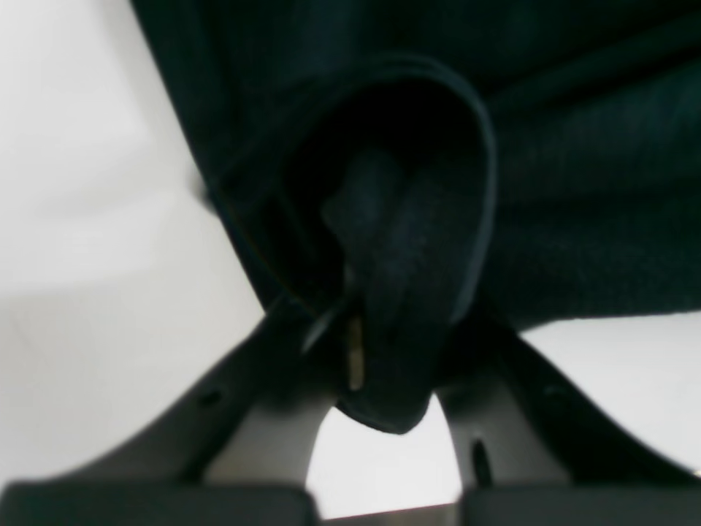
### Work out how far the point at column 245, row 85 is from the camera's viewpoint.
It's roughly 105 mm from the lens.

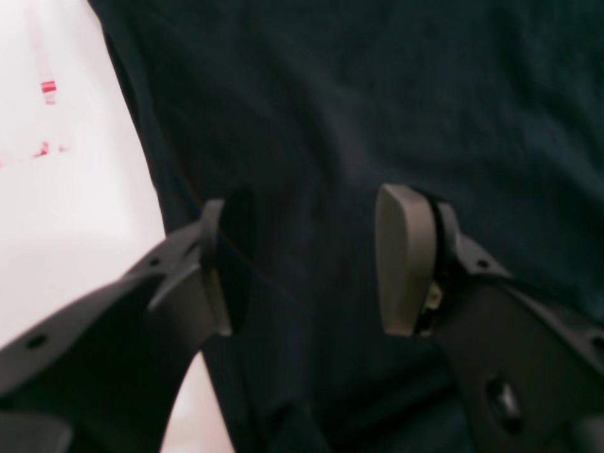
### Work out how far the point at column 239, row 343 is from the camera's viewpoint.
It's roughly 216 mm from the lens.

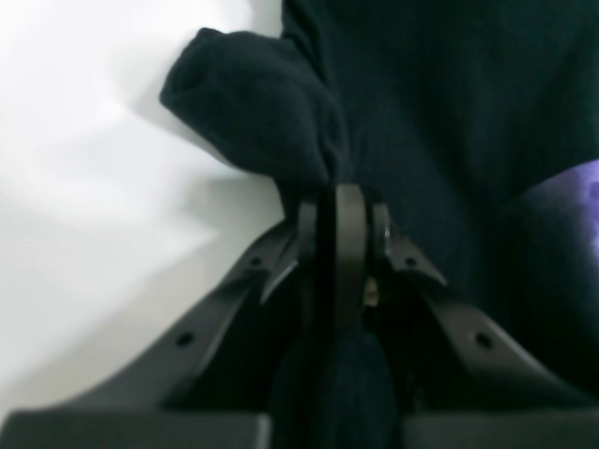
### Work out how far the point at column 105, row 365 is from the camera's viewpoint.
It's roughly 107 mm from the lens.

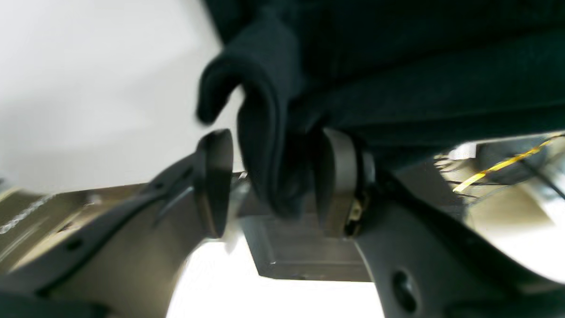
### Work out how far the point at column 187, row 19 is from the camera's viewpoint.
It's roughly 125 mm from the lens.

